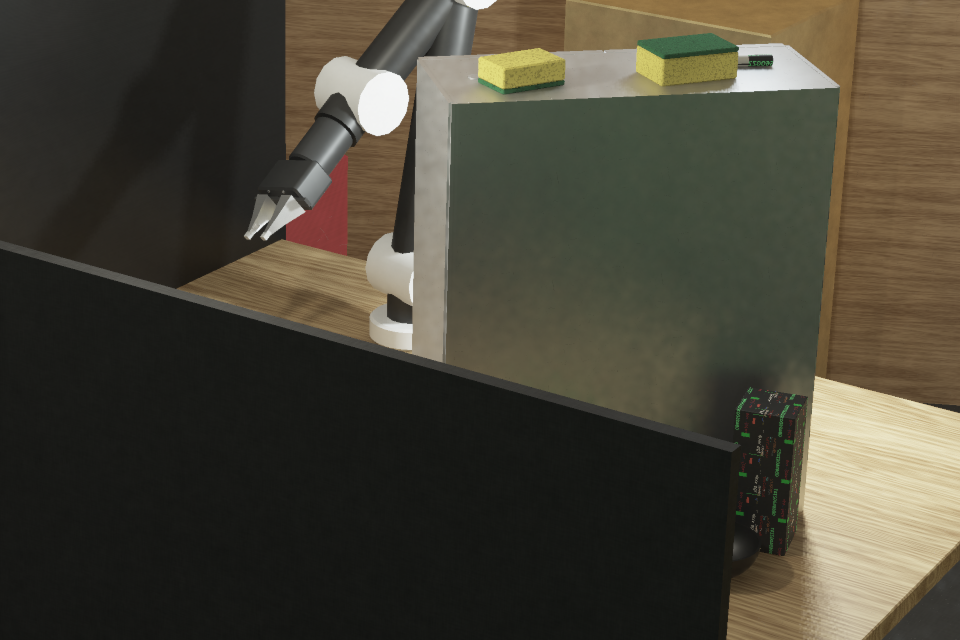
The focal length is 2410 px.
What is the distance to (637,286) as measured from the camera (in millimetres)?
2961

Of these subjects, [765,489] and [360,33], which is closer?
[765,489]

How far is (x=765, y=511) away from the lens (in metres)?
3.007

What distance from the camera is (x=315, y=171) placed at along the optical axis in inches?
133.74

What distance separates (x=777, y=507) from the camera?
300.0 centimetres

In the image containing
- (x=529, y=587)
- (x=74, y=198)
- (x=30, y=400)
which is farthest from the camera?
(x=74, y=198)

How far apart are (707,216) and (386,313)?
819 mm

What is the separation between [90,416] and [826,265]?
2667mm

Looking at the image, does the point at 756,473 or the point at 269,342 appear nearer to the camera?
the point at 269,342

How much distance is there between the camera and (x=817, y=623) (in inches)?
112.81

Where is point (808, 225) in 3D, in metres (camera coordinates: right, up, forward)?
(0.407, 0.117, 2.983)

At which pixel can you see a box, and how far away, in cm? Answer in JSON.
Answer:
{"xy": [770, 464], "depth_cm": 298.2}

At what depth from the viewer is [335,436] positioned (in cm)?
260.8

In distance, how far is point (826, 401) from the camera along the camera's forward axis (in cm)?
346.8

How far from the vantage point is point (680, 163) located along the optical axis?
9.554ft

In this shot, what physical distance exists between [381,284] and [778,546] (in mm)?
851

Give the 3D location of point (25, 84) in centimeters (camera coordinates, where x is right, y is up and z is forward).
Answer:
(-64.0, 33.2, 339.5)

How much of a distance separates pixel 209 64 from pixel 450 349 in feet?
3.272
